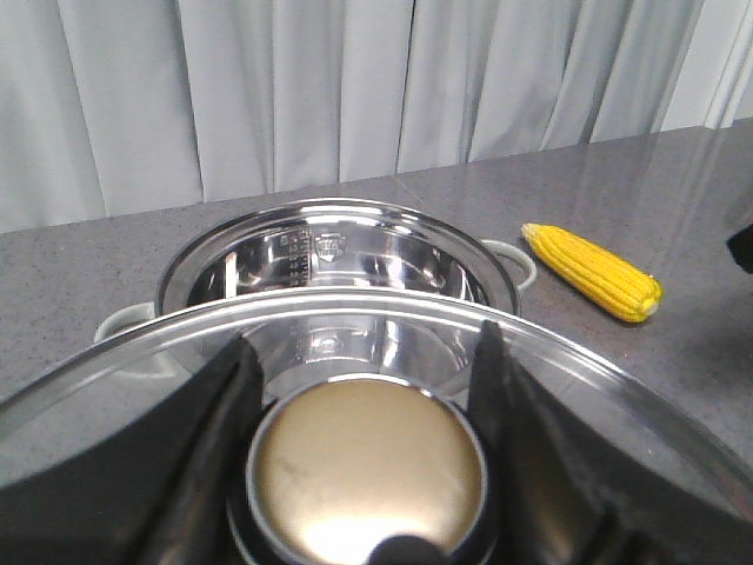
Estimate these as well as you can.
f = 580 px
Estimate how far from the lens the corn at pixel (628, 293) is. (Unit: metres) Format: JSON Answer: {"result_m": 0.563}
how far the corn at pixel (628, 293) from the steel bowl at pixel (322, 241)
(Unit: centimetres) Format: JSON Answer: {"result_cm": 30.4}
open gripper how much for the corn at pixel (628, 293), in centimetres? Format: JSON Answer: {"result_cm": 5.1}
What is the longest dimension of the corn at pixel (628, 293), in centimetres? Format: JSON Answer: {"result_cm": 17.3}
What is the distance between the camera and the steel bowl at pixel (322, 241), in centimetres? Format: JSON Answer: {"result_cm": 48.3}
